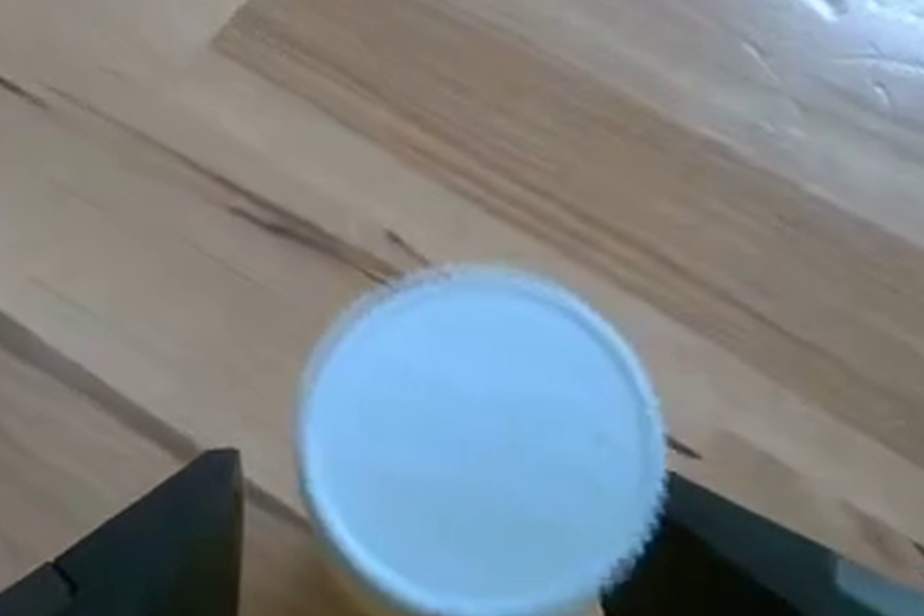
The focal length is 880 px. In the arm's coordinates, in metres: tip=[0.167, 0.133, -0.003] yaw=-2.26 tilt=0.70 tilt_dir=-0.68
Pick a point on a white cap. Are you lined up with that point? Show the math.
White cap: at (481, 434)
Spot straight below the gripper: (429, 479)
Offset right in the image ≈ -0.001 m
Offset up in the image ≈ -0.005 m, ignoring height (the point only appears above the landing spot because of the viewpoint)
Image right, in the arm's axes = (cos(yaw), sin(yaw)) = (cos(-2.26), sin(-2.26)) = (-0.636, -0.772)
Image up, in the arm's axes = (-sin(yaw), cos(yaw)) = (0.772, -0.636)
Move = offset right * image right + offset up * image up = -0.001 * (-0.636, -0.772) + (-0.005) * (0.772, -0.636) = (-0.003, 0.004) m
New position = tip + move = (0.167, 0.133) + (-0.003, 0.004) = (0.164, 0.137) m
Length of the move = sqrt((-0.003)^2 + 0.004^2) = 0.005 m
Lined up (within 0.02 m)? 0.005 < 0.02, so yes
